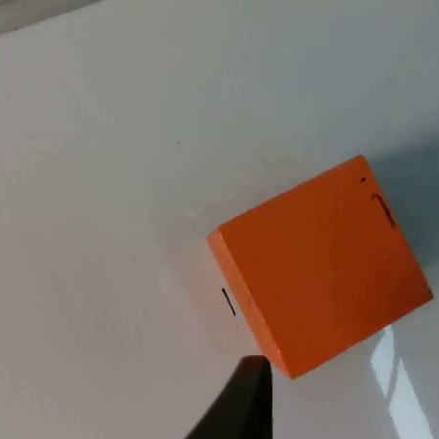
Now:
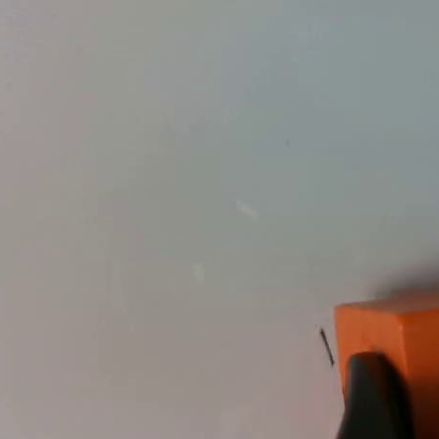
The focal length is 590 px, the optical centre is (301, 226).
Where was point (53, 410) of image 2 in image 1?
[23, 376]
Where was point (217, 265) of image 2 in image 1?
[139, 245]
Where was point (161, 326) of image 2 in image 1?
[100, 298]
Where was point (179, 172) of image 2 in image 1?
[97, 175]
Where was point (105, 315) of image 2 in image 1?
[54, 296]
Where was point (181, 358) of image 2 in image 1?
[121, 321]
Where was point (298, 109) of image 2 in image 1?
[186, 113]
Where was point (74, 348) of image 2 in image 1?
[33, 325]
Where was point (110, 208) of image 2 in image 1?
[45, 212]
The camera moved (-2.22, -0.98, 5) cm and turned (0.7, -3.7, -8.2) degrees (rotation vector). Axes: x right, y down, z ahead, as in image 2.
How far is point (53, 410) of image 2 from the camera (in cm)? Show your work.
Same point in image 1: (23, 376)
Lens distortion: small
Corrected for the turn = (23, 376) rotated by (-0.7, 3.7, 8.2) degrees = (49, 342)
Parallax in y = 342 - 410 = -68 px
Pixels from centre = 342 - 226 = 116 px
Depth = (focal length · move down - pixels from centre · move ahead) / parallax = (590 · (-0.98) - 116 · 5) / (-68) = (-578.2 - 580) / (-68) = -1158.2 / (-68) = 17.0 cm
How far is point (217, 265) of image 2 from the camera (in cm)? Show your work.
Same point in image 1: (139, 245)
Lens distortion: small
Corrected for the turn = (139, 245) rotated by (-0.7, 3.7, 8.2) degrees = (178, 232)
Parallax in x = 178 - 217 = -39 px
Pixels from centre = 178 - 301 = -123 px
Depth = (focal length · move right - pixels from centre · move ahead) / parallax = (590 · (-2.22) - (-123) · 5) / (-39) = (-1309.8 - (-615)) / (-39) = -694.8 / (-39) = 17.8 cm
